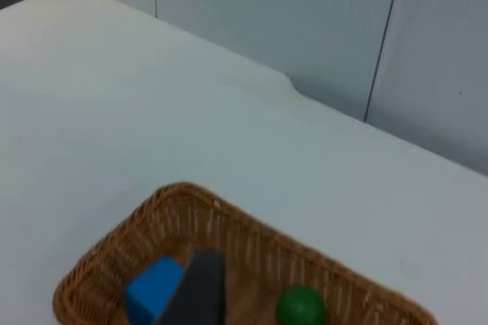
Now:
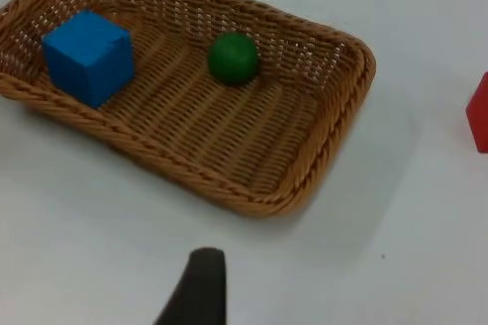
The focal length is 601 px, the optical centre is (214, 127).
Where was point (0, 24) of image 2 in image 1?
[89, 264]
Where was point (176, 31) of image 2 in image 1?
[247, 270]
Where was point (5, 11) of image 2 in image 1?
[95, 251]
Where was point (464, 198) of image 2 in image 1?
out of view
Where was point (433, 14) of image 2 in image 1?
out of view
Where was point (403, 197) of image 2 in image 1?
out of view
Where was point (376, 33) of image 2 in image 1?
[444, 281]
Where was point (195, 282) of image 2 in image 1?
on the gripper
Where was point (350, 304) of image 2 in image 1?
out of view
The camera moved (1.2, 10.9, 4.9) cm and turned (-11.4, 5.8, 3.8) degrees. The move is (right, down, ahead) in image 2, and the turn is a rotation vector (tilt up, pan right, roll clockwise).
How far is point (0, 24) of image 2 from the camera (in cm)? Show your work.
Same point in image 1: (89, 264)
Lens distortion: small
Corrected for the turn = (89, 264) rotated by (11.4, -5.8, -3.8) degrees = (34, 154)
Disparity in y = 154 - 24 = 130 px
Pixels from centre = 154 - 127 = 27 px
Depth = (focal length * move down - pixels from centre * move ahead) / disparity = (601 * 10.9 - 27 * 4.9) / 130 = (6550.9 - 132.3) / 130 = 6418.6 / 130 = 49.4 cm
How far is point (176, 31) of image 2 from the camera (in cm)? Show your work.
Same point in image 1: (247, 270)
Lens distortion: small
Corrected for the turn = (247, 270) rotated by (11.4, -5.8, -3.8) degrees = (191, 147)
Disparity in y = 147 - 31 = 116 px
Pixels from centre = 147 - 127 = 20 px
Depth = (focal length * move down - pixels from centre * move ahead) / disparity = (601 * 10.9 - 20 * 4.9) / 116 = (6550.9 - 98) / 116 = 6452.9 / 116 = 55.6 cm
